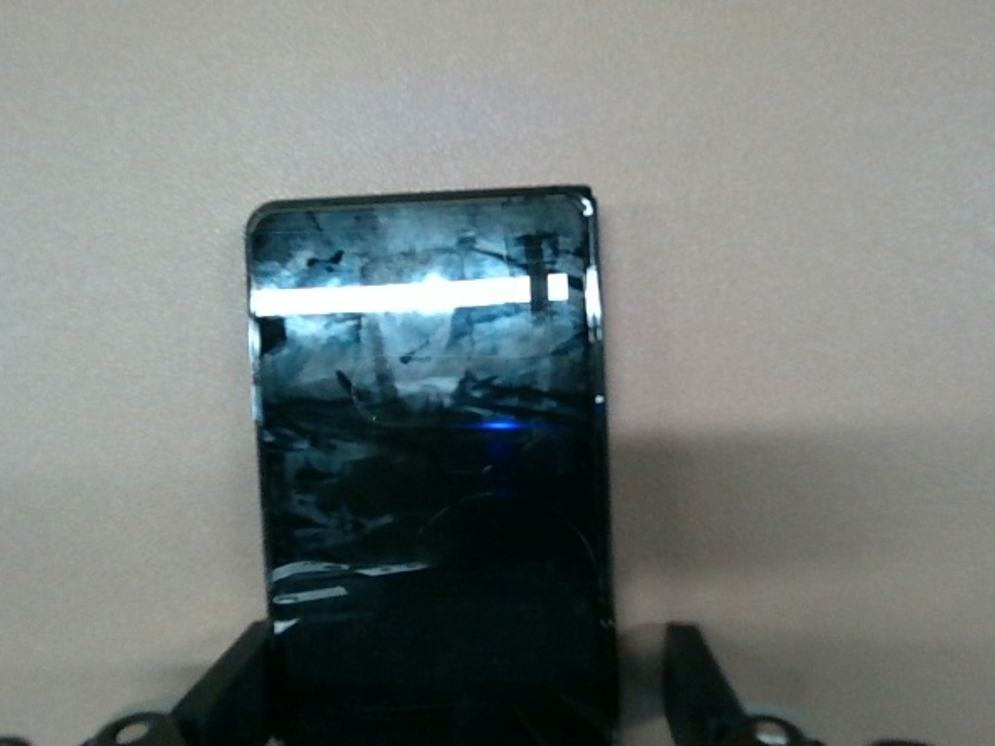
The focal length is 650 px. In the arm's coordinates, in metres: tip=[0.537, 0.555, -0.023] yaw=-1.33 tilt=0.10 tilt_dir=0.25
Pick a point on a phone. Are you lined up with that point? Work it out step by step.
Phone: at (427, 360)
Where the gripper would land: (484, 642)
Gap right in the picture ≈ -0.009 m
Gap up in the picture ≈ 0.070 m
Picture right, in the arm's axes = (cos(yaw), sin(yaw)) = (cos(-1.33), sin(-1.33)) = (0.238, -0.971)
Picture up, in the arm's axes = (-sin(yaw), cos(yaw)) = (0.971, 0.238)
Move = gap right × picture right + gap up × picture up = -0.009 × (0.238, -0.971) + 0.070 × (0.971, 0.238) = (0.066, 0.025) m
Target = tip + move = (0.537, 0.555) + (0.066, 0.025) = (0.603, 0.580) m
Length of the move = √(0.066² + 0.025²) = 0.071 m
Lined up (within 0.02 m)? 0.071 ≥ 0.02, so no
